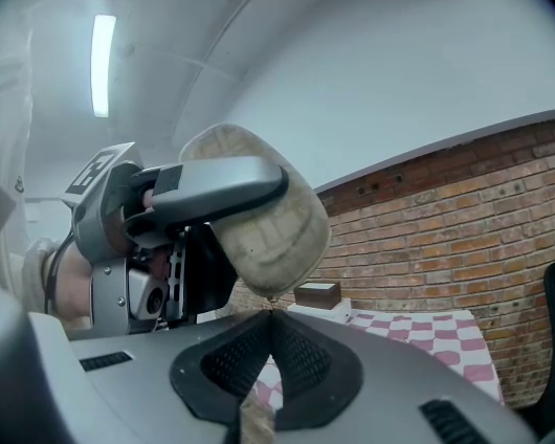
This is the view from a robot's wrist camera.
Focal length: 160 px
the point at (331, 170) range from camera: 76.2 centimetres
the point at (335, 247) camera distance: 85.5 centimetres
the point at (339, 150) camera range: 72.9 centimetres
